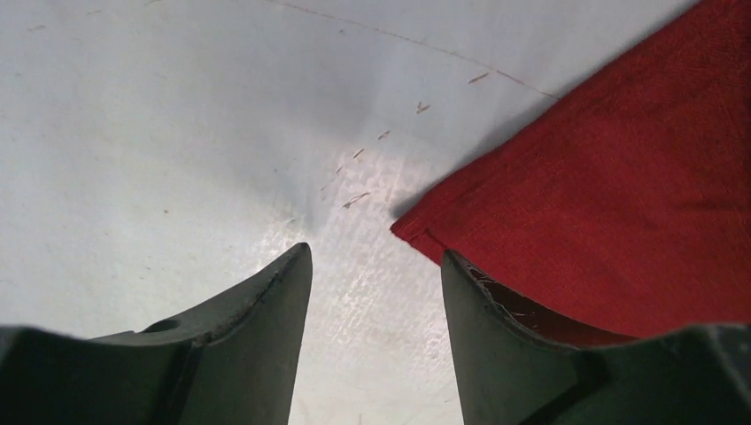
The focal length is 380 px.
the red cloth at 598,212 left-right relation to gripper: right
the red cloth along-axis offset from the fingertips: 13 mm
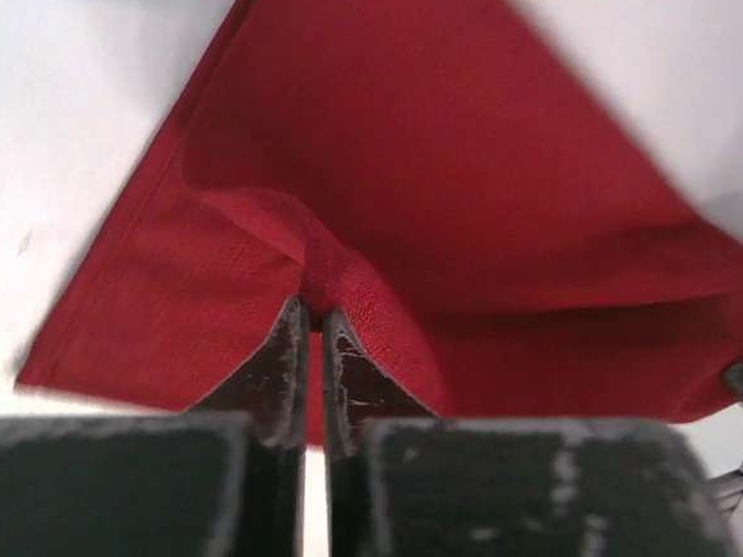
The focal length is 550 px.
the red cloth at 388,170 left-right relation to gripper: right
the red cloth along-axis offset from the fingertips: 107 mm
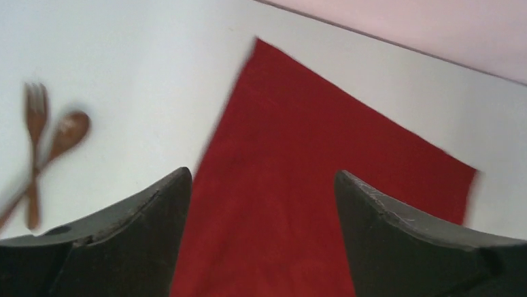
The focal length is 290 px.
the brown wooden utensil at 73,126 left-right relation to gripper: left
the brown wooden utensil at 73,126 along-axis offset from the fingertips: 152 mm
